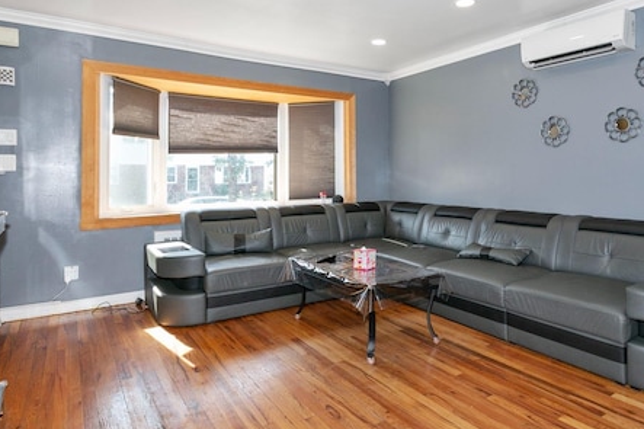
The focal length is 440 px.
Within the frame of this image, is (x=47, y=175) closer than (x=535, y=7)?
No

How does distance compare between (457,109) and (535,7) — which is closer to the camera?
(535,7)

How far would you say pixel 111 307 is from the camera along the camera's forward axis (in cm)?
440

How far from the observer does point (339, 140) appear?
581 centimetres

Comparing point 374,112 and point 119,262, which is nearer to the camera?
point 119,262

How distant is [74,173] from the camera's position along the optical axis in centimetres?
422

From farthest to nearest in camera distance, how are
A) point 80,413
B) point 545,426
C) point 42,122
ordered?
point 42,122 > point 80,413 > point 545,426

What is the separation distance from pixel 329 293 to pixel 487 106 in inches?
106

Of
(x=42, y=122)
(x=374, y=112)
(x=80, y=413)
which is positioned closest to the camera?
(x=80, y=413)

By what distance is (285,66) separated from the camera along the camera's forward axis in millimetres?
5205

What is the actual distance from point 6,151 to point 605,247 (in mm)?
4962

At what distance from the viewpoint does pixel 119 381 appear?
9.49 ft

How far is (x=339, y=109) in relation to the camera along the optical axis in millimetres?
5772

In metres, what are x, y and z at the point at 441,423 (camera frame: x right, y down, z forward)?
(0.62, 1.07, 2.25)

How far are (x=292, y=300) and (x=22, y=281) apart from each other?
2.31 meters

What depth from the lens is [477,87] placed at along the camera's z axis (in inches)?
180

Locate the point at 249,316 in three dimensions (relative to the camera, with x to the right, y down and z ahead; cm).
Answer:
(-63, 90, 404)

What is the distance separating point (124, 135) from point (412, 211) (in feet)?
10.4

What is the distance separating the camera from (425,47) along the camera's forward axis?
461 centimetres

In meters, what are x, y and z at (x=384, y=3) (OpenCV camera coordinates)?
(0.51, -1.70, 3.41)

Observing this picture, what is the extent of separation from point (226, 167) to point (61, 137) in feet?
5.50

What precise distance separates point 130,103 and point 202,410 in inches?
127

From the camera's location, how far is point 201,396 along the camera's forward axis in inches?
105
